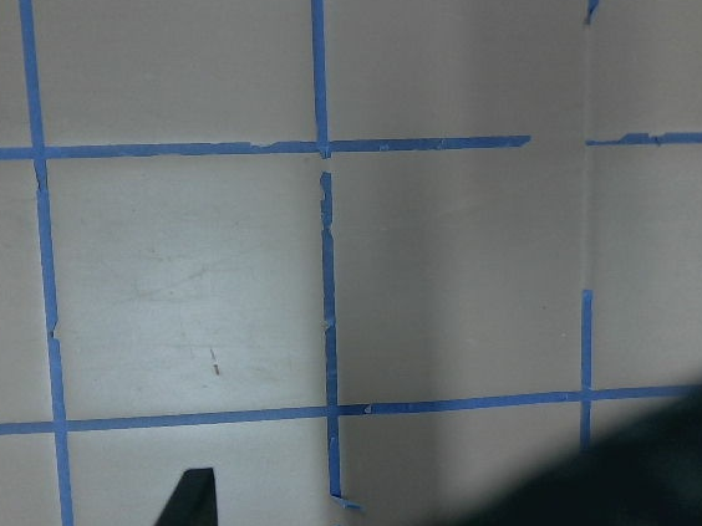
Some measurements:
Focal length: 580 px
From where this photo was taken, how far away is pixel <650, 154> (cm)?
Maybe 53.6 cm.
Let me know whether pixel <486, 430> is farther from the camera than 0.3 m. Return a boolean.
true
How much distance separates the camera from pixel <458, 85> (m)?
0.513 m from the camera.
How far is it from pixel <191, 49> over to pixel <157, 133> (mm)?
Around 77 mm, point to point.
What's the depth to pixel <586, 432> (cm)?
Its depth is about 55.6 cm.
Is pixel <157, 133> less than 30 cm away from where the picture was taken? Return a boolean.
false
